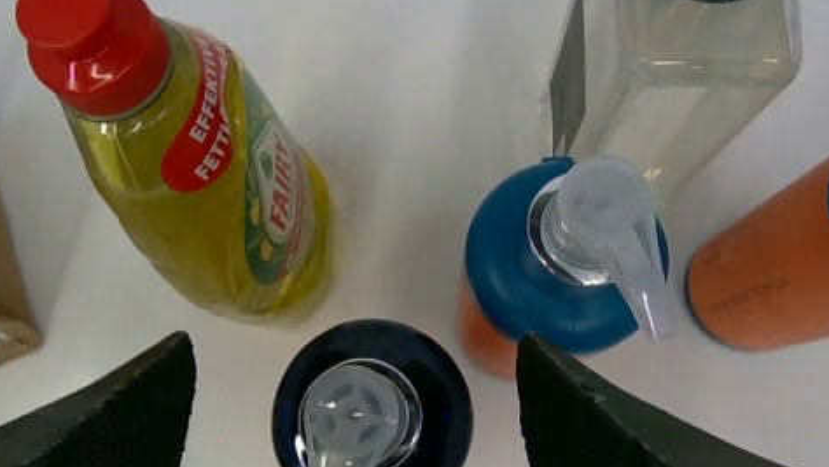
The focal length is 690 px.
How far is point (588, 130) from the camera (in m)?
0.214
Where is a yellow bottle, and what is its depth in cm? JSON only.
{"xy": [208, 184], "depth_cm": 18.9}
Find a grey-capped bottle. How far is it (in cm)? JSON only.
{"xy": [682, 35], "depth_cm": 17.1}
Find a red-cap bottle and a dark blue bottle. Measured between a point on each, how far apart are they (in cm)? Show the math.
Red-cap bottle: pixel (97, 41), depth ~ 14.4 cm
Dark blue bottle: pixel (567, 242), depth ~ 15.4 cm
Gap across the image ~ 11.1 cm
Depth gap = 15.4 - 14.4 = 1.0 cm
Total distance = sqrt(gap across the image**2 + depth gap**2) = sqrt(11.1**2 + 1.0**2) = 11.1 cm
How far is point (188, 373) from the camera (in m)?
0.143
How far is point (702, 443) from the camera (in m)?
0.090
